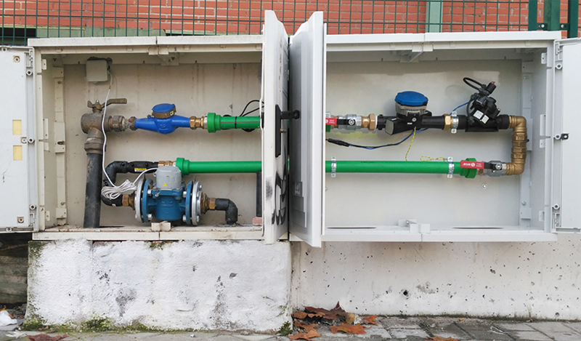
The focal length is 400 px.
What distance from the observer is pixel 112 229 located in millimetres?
2977

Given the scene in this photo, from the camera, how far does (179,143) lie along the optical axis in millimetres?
3391

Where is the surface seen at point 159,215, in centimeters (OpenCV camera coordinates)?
(-101, 35, 305)

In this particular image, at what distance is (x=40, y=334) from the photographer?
2.79 m

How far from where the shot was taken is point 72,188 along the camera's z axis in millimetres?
3355

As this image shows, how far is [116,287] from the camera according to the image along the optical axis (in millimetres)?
2893

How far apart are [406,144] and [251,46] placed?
1490 millimetres

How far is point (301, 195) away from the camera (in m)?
2.40

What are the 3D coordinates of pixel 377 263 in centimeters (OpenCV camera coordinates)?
(71, 76, 326)

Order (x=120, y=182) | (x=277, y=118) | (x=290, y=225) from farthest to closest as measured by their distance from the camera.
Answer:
(x=120, y=182) → (x=290, y=225) → (x=277, y=118)

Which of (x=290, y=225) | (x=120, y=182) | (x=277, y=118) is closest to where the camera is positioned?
(x=277, y=118)

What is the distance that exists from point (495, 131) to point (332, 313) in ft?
6.42

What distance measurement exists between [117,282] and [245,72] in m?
1.93

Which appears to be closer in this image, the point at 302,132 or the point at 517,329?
the point at 302,132

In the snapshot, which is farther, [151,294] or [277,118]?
[151,294]

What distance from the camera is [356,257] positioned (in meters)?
3.26

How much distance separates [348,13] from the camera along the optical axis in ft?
12.7

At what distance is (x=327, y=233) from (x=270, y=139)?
3.31 ft

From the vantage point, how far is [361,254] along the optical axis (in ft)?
10.7

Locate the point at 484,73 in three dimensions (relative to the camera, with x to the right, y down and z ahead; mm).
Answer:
(1615, -803, 3293)

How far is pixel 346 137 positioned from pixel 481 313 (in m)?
1.82

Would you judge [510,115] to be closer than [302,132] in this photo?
No

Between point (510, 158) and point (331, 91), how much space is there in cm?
158
